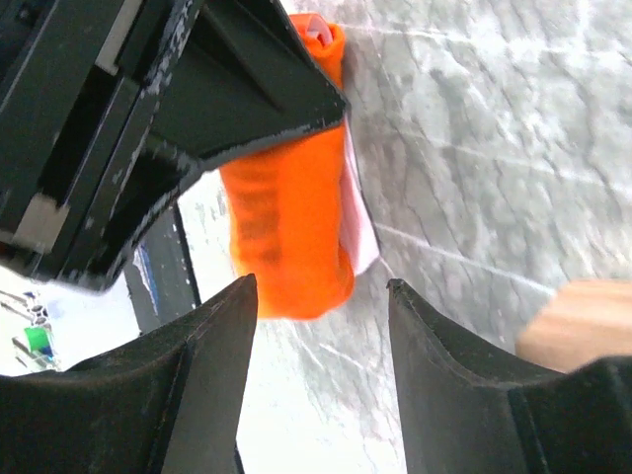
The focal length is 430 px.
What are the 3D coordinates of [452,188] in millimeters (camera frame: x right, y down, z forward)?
(51, -18, 157)

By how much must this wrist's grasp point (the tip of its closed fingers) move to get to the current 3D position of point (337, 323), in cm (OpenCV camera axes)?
(0.9, 2.6, 7.0)

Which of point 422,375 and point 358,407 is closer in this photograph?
point 422,375

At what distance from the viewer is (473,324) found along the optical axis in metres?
0.164

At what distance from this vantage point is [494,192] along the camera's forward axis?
0.146 m

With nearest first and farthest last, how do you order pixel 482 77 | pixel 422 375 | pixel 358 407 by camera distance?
pixel 422 375 → pixel 482 77 → pixel 358 407

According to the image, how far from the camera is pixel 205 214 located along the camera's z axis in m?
0.285

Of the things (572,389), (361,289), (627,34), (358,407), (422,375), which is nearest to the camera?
(572,389)

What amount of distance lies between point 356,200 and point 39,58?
0.128 meters

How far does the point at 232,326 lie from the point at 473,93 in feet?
0.356

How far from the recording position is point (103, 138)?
98 millimetres

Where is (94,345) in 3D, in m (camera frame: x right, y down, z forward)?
(-0.275, 0.134, 0.544)

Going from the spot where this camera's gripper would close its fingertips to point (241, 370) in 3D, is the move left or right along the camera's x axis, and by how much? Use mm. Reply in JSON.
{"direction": "left", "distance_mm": 23}

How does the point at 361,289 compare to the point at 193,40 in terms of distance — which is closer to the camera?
the point at 193,40

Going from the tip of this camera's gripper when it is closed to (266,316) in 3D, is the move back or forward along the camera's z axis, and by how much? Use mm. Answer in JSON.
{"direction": "forward", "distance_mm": 30}

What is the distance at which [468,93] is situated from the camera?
144 mm

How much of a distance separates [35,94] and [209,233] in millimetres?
204

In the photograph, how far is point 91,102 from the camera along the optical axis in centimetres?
9.9

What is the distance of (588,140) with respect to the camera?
4.81 inches

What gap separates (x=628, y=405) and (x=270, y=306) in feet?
0.498

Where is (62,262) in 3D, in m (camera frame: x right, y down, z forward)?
(-0.055, 0.005, 0.095)

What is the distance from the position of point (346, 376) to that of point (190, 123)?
153mm

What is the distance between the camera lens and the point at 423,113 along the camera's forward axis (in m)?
0.158

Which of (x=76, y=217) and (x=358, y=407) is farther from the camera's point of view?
(x=358, y=407)

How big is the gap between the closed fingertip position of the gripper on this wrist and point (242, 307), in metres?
0.033

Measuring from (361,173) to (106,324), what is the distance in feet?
1.345

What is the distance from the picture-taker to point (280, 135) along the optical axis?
0.495 feet
